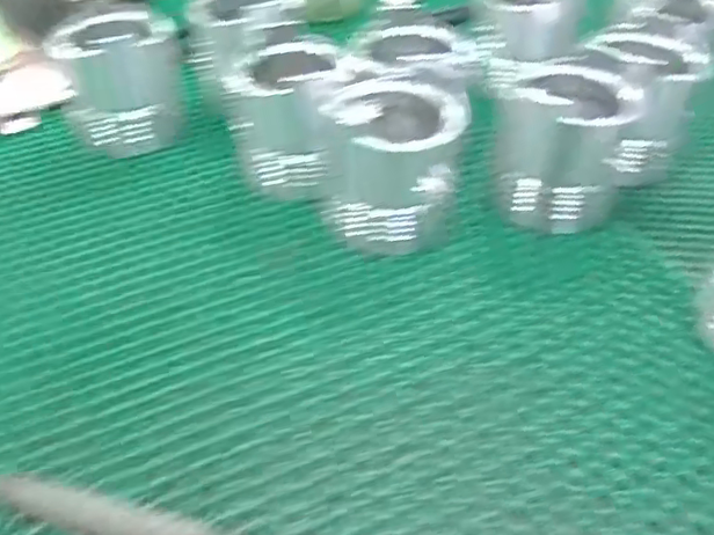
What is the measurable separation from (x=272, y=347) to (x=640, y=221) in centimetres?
26.5

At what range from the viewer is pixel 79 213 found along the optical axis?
1.614 ft

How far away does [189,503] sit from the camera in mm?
326

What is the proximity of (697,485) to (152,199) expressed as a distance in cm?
38.2

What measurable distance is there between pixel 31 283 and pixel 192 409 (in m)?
0.15

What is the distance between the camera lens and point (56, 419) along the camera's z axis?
36.5 centimetres

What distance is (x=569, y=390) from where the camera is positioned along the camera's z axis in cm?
37.9

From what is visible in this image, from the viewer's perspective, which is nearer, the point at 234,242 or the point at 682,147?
the point at 234,242

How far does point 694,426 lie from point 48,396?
0.34 m

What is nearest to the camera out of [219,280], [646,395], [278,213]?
[646,395]

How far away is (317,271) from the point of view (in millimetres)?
450

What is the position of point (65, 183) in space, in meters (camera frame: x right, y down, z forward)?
(-0.220, -0.063, 0.515)

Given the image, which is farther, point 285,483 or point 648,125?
point 648,125

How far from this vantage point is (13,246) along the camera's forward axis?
18.25 inches

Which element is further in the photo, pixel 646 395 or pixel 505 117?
pixel 505 117

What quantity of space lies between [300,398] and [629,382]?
0.18 meters

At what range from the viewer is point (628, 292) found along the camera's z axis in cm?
43.5

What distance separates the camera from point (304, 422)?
0.37 metres

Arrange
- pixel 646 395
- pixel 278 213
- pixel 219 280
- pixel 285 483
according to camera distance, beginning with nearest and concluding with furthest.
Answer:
pixel 285 483, pixel 646 395, pixel 219 280, pixel 278 213

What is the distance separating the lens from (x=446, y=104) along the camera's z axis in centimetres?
44.3

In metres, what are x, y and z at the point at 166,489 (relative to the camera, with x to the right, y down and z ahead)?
(-0.092, 0.107, 0.332)

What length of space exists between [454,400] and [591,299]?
0.12 m

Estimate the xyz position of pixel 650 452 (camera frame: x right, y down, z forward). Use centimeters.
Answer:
(14.6, 9.2, 35.4)
